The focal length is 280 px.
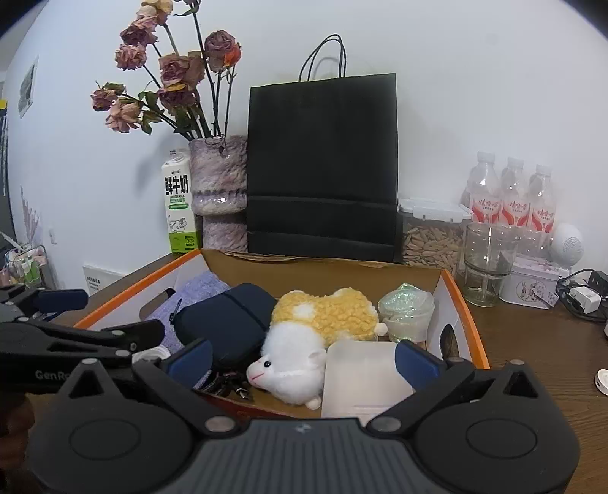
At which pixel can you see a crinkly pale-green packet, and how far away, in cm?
[407, 312], 26.7 cm

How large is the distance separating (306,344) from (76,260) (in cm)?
136.6

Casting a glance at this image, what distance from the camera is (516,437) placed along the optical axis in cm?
4.1

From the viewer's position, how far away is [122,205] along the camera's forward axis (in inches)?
30.30

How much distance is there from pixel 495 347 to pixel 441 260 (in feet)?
0.573

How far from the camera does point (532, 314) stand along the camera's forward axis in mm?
325

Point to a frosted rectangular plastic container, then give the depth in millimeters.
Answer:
(361, 376), 193 millimeters

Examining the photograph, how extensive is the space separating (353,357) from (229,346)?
10.1 centimetres

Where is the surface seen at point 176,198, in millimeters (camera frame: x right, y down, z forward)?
(-278, -165, 552)

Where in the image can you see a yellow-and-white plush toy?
(315, 334)

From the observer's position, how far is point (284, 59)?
45.5 cm

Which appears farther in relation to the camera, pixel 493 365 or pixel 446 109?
pixel 446 109

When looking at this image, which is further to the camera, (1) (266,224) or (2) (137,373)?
(1) (266,224)

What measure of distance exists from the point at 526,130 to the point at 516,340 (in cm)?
38.9

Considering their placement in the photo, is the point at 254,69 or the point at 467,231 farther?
the point at 254,69

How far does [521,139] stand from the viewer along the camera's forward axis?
36.4 centimetres

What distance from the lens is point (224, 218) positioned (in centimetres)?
51.9

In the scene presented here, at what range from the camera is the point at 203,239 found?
0.565 meters

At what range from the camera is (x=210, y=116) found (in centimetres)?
45.4

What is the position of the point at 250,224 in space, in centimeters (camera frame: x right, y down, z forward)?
(-9.6, -9.0, 49.5)
